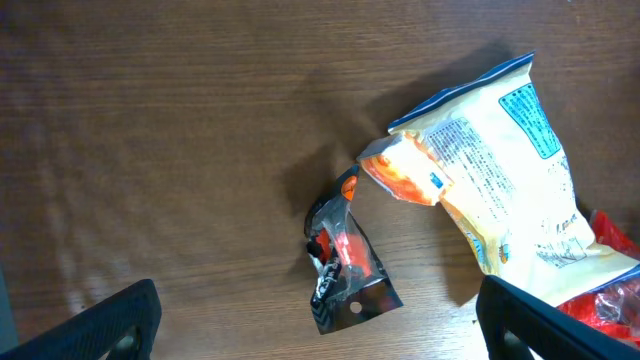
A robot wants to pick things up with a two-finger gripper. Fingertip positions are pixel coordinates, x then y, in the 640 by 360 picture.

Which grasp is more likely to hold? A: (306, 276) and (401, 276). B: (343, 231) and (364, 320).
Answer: A

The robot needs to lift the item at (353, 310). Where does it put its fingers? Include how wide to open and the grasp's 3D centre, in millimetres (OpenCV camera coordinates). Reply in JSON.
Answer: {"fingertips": [[296, 245], [368, 216]], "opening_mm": 66, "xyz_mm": [10, 43, 280]}

